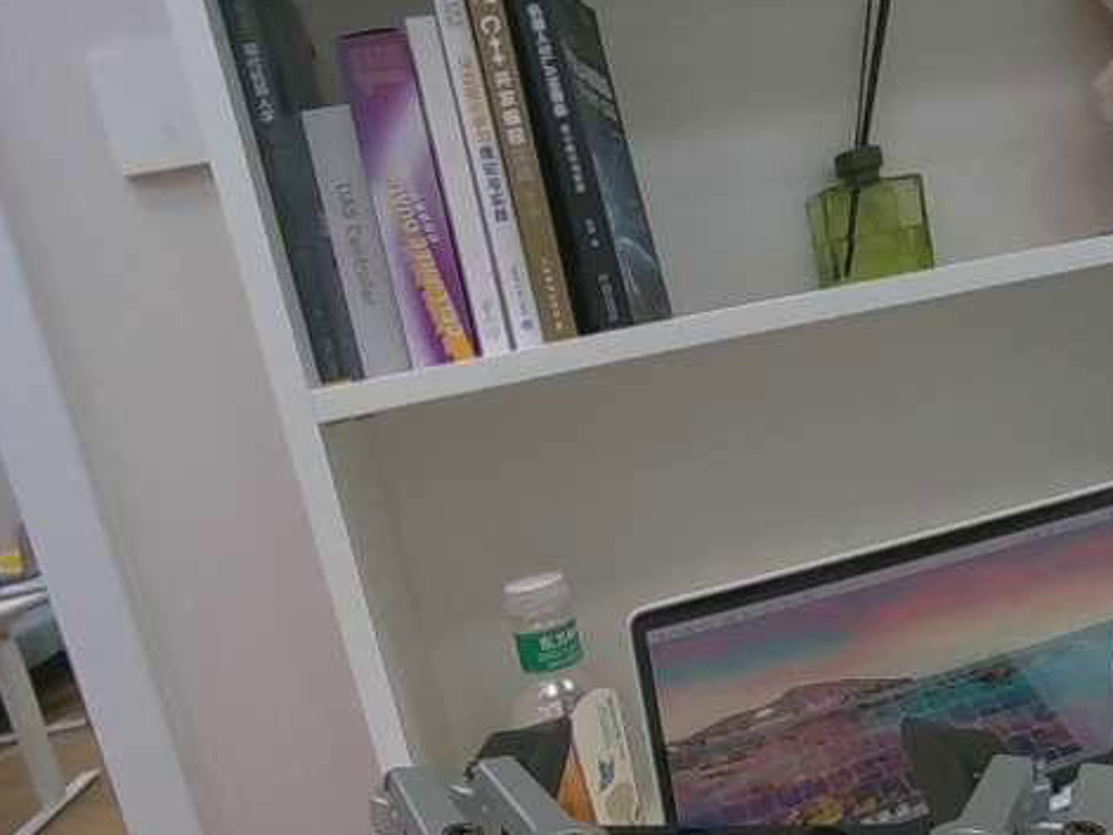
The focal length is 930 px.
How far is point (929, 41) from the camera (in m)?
0.805
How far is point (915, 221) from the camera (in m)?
0.780
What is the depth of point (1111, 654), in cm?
55.0
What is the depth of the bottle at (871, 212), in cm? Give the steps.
Physical span ≈ 9.8 cm
Edge pixels: (811, 222), (926, 203)
Span in pixels = √((926 − 811)² + (222 − 203)²) = 117 px
Distance from the camera = focal length × physical span ÷ span in pixels = 930 × 9.8 ÷ 117 = 77.9 cm
